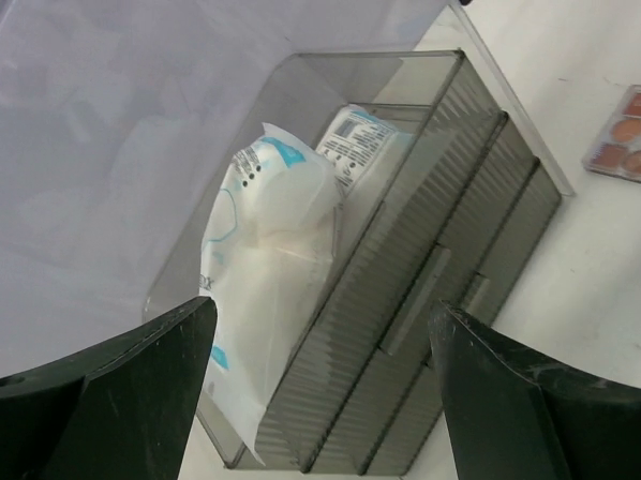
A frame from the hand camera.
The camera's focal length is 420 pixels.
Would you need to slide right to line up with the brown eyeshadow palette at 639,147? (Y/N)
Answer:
Y
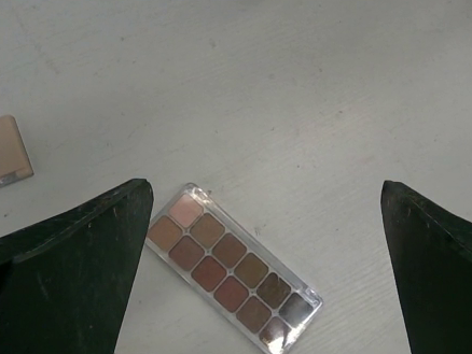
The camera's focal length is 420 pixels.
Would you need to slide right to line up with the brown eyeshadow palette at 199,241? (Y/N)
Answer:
N
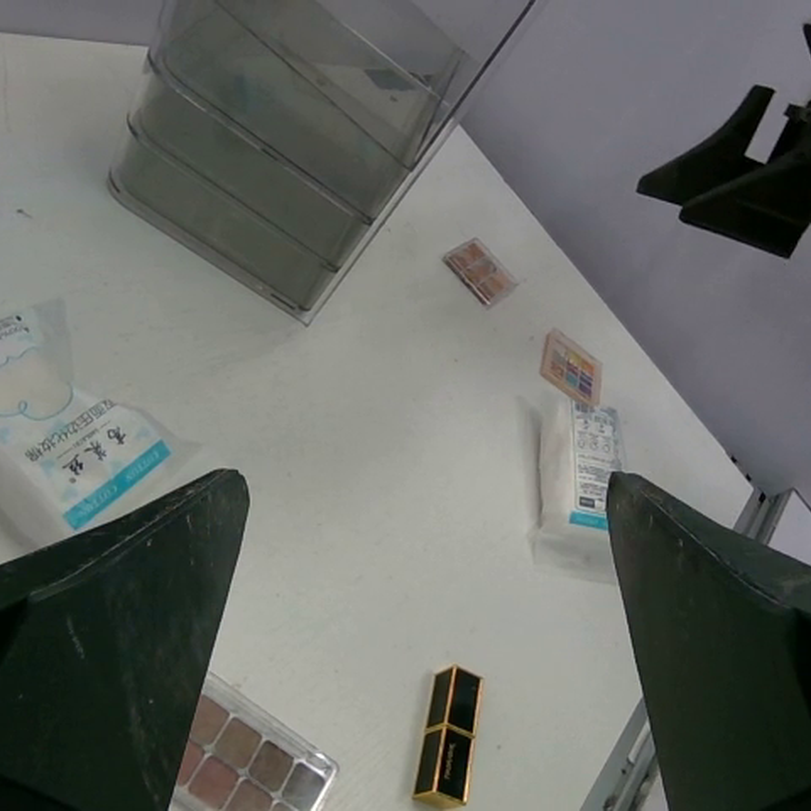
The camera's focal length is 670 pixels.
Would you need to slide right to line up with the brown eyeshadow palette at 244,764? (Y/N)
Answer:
N
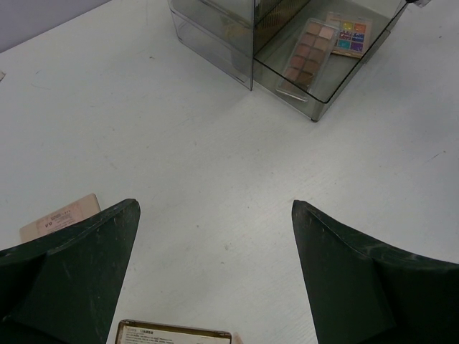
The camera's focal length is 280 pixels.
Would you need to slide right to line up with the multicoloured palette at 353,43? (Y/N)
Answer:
Y
